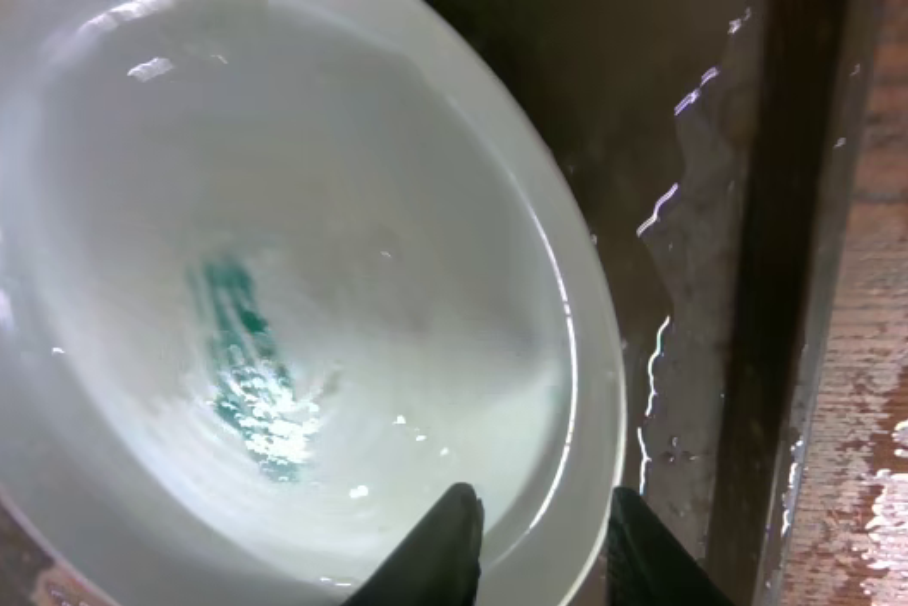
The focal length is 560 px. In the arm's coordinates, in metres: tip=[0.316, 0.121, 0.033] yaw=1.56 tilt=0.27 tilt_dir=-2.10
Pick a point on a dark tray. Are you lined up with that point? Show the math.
Dark tray: at (690, 97)
Where the gripper would land: (574, 417)
Gap right in the image ≈ 0.020 m
Gap up in the image ≈ 0.068 m
Image right, in the arm's axes = (cos(yaw), sin(yaw)) = (cos(1.56), sin(1.56)) = (0.011, 1.000)
Image up, in the arm's axes = (-sin(yaw), cos(yaw)) = (-1.000, 0.011)
Move = gap right · image right + gap up · image up = 0.020 · (0.011, 1.000) + 0.068 · (-1.000, 0.011) = (-0.068, 0.021) m
Goal = tip + move = (0.316, 0.121) + (-0.068, 0.021) = (0.248, 0.142) m
Distance to move = √((-0.068)² + 0.021²) = 0.071 m
Lined up (within 0.02 m)? 0.071 ≥ 0.02, so no
